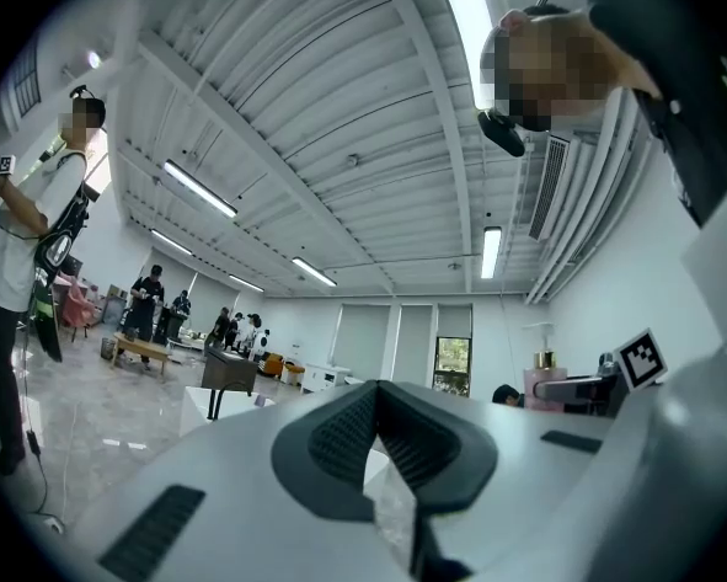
1. What's the camera depth reading for the surface at (425,315), in m? Roughly is fine. Digits only.
4.1
2. Measured from the camera, is the surface at (337,265) farther than the surface at (394,126)? Write 1 for yes and 0 for no.
1
3. Let me know the depth of the surface at (490,250). [m] Roughly is fine. Digits only.
2.0
4. Find the distance between the surface at (432,335) and the camera. [m] Roughly is fine. Digits only.
3.9
5. Report the depth value at the surface at (464,304). [m] Roughly is fine. Digits only.
3.7
6. What distance separates the surface at (346,369) from the camera, in m? Roughly is fine. Digits only.
4.3
